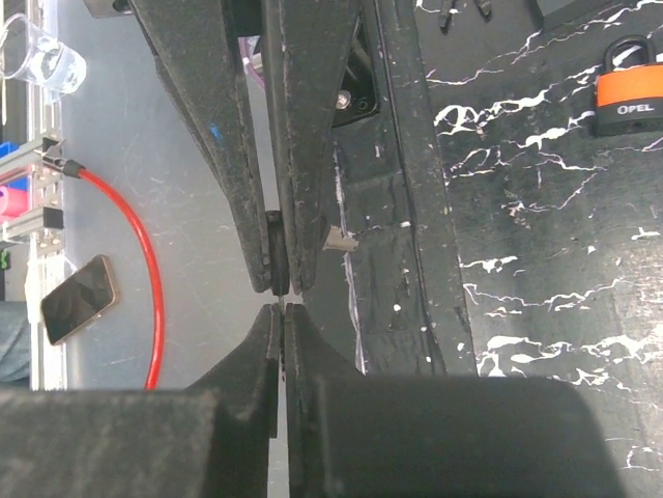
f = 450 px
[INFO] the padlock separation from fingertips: 33.0 cm
